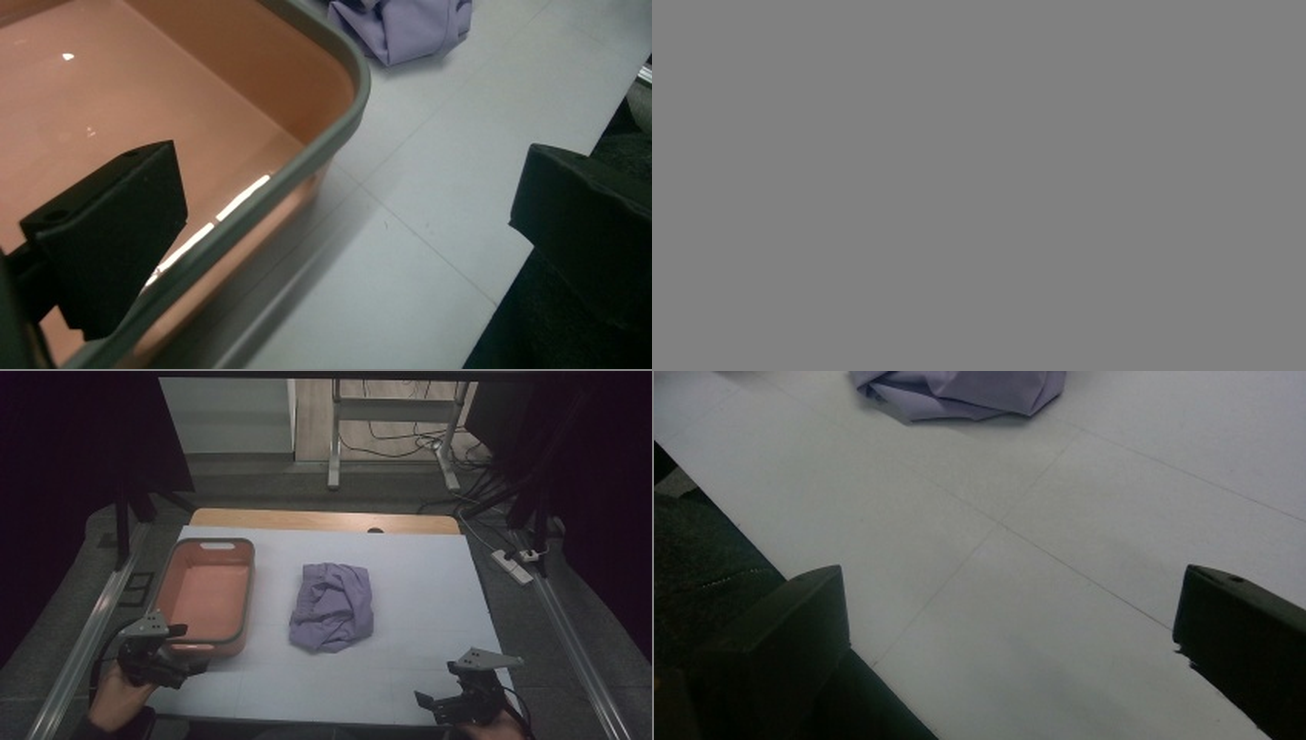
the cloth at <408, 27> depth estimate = 0.26 metres
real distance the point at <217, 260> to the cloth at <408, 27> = 0.23 metres
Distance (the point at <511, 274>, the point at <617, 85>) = 0.24 metres
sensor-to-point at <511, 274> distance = 0.20 metres
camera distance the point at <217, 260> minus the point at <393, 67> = -0.17 metres
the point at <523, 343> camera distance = 0.18 metres
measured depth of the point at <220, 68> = 0.23 metres
